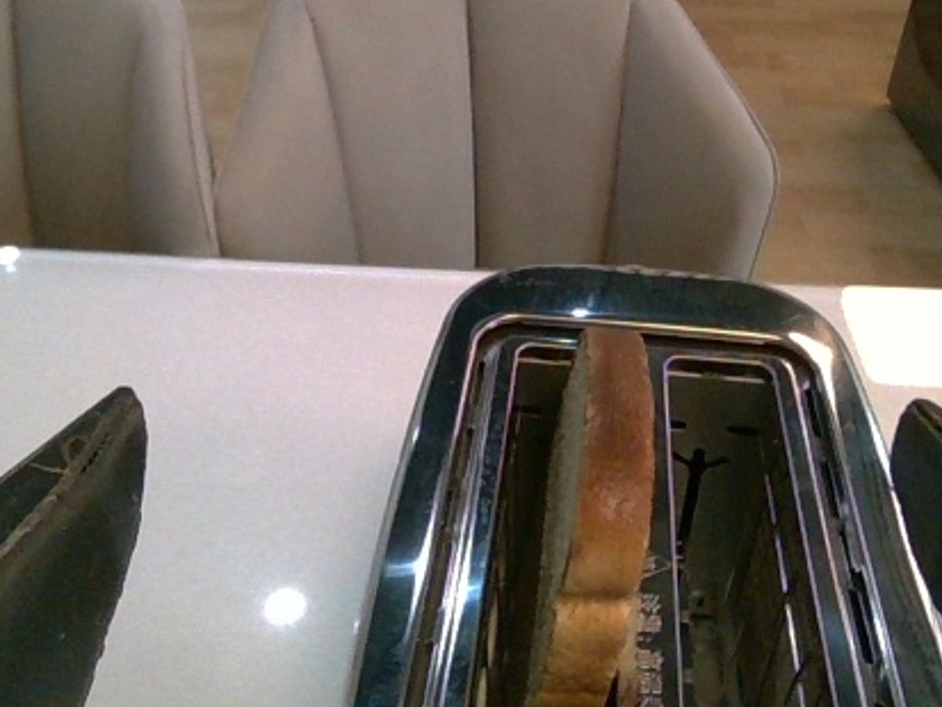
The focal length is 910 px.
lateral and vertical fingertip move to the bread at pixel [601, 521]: Right by 3.0 cm, down by 10.3 cm.
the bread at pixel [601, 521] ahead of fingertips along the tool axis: 7.9 cm.
